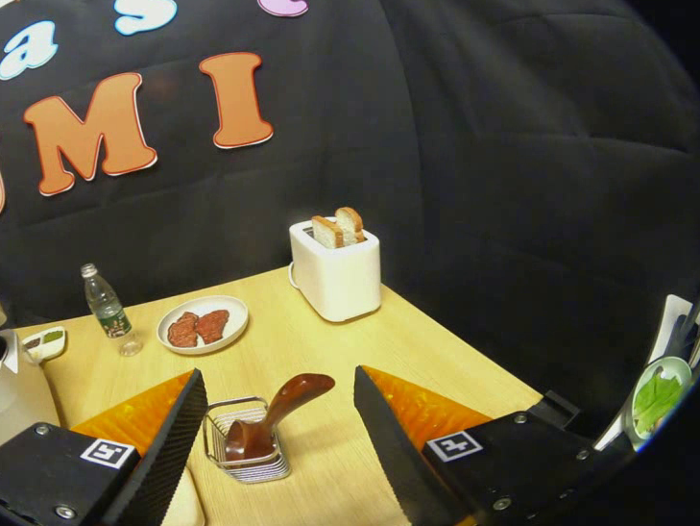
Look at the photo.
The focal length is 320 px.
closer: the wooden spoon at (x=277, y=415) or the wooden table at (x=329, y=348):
wooden spoon
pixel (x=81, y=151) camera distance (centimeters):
50.4
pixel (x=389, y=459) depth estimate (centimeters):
9.4
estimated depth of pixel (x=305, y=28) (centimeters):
64.9
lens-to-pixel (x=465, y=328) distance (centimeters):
97.5
